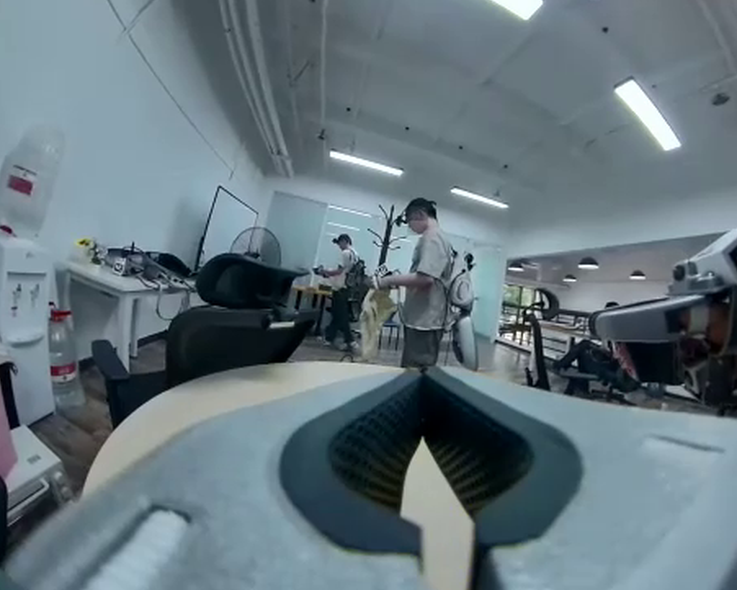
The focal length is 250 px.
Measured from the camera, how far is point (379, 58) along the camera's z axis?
221.1cm

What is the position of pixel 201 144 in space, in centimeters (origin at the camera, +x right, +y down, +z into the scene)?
(-187.9, -149.3, 218.6)

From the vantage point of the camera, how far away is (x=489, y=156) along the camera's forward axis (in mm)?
3762

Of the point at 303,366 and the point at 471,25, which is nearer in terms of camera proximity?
the point at 303,366

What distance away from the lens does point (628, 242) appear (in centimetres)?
244.9

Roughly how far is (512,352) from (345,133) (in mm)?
5438

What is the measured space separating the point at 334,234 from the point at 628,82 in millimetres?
4758

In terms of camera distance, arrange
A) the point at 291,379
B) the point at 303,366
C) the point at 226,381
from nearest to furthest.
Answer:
the point at 226,381 < the point at 291,379 < the point at 303,366

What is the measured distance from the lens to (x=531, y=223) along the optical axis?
446.6 centimetres

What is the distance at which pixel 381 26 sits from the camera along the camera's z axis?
1735 mm

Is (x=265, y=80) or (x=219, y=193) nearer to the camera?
(x=265, y=80)

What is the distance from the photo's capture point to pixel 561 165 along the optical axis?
3.227 metres

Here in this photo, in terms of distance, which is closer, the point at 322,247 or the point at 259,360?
the point at 259,360

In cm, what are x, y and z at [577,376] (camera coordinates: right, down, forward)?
(129.1, 59.6, 123.4)

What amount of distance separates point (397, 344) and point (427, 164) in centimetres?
351.3

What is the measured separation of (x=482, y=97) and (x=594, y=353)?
3.563 metres

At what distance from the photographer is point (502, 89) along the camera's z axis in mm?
2141

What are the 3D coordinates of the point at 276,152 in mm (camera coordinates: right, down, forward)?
(-1555, -2189, 3530)

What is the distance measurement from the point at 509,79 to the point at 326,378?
353.6 cm

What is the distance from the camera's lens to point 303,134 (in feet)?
13.391

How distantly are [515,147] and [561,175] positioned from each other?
1.320 m

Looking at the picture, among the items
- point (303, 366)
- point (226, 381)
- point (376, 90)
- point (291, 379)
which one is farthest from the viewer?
point (376, 90)

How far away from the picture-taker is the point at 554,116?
7.296 ft
